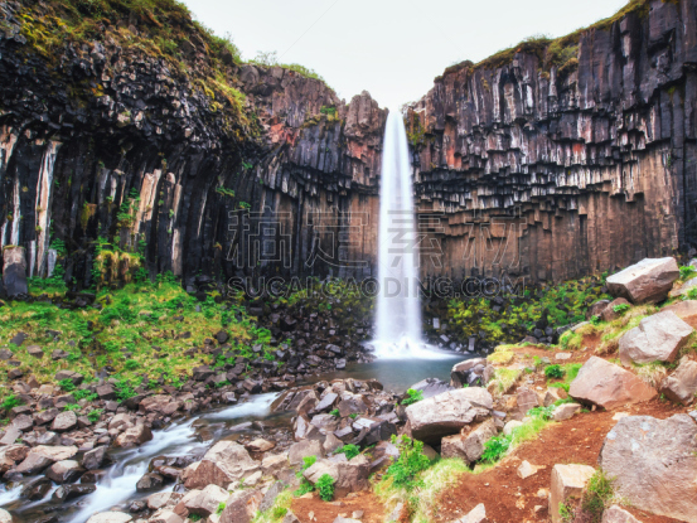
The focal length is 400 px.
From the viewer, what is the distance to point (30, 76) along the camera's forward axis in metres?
13.4

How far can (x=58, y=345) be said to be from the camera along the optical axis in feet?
41.6

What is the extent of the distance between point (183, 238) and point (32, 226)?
577 centimetres

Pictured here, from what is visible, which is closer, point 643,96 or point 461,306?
point 643,96

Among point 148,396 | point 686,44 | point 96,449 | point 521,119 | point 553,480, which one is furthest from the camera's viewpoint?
point 521,119

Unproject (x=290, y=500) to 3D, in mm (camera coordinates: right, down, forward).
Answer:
(-730, 3141, 5358)

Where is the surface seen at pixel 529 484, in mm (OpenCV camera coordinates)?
(1728, 2097, 3670)

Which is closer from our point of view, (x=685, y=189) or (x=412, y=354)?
(x=685, y=189)

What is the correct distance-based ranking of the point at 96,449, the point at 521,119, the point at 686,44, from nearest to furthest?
the point at 96,449 → the point at 686,44 → the point at 521,119

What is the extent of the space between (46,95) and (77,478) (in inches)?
484

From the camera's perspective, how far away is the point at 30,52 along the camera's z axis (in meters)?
13.1

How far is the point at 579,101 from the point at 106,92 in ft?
67.5

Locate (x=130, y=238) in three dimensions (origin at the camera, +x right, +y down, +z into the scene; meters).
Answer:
(-9.00, -0.98, 17.33)

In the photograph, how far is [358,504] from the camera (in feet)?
16.4

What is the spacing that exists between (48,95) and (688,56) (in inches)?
929

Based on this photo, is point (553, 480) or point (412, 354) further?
point (412, 354)

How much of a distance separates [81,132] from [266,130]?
8.62 m

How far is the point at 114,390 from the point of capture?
39.1 feet

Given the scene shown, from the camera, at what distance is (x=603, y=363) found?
4770 millimetres

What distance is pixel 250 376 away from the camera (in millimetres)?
15063

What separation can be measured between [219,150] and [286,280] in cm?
780

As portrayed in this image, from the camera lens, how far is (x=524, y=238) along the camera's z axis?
2295cm

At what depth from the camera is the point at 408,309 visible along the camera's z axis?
2539 cm
